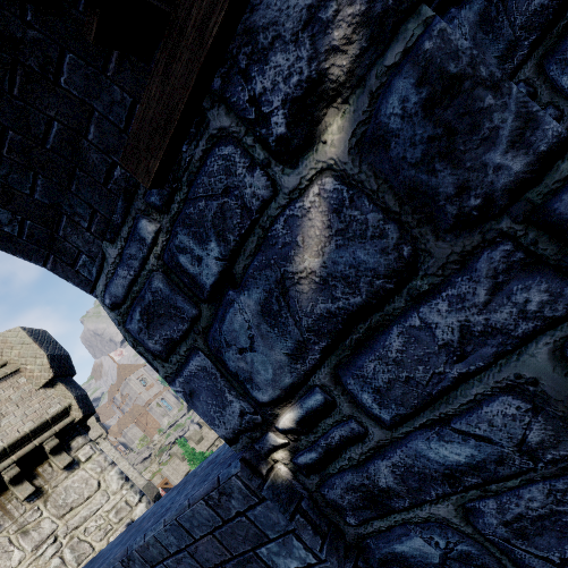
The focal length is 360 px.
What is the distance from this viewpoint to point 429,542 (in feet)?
6.14

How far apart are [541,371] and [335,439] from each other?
1047mm

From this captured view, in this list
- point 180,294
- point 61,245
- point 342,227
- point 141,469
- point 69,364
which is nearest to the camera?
point 342,227

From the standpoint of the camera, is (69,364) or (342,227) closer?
(342,227)

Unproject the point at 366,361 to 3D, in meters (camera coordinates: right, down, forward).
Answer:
(0.39, 0.36, 1.66)

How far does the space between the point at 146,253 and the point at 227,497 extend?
155 cm

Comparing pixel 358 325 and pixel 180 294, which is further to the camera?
pixel 180 294

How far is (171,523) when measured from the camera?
2.68m

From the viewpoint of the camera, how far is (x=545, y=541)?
1559 millimetres

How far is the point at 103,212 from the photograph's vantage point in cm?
208

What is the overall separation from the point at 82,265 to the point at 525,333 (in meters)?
2.41

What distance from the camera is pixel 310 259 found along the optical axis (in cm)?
161

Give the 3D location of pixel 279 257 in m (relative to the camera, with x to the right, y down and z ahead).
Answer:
(-0.02, -0.12, 1.68)

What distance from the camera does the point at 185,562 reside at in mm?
2820

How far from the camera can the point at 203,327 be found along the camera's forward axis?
207 cm

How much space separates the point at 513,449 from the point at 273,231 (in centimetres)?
139

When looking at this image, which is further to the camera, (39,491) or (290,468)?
(39,491)

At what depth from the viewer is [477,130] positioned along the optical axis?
3.84 ft

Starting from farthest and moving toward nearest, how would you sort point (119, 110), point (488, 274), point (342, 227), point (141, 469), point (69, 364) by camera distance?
point (141, 469)
point (69, 364)
point (119, 110)
point (342, 227)
point (488, 274)

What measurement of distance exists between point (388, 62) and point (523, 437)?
1.53 m

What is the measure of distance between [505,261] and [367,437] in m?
1.08

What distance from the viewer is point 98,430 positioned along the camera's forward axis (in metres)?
50.9

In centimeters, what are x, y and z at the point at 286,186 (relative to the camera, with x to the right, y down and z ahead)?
(1, -41, 154)
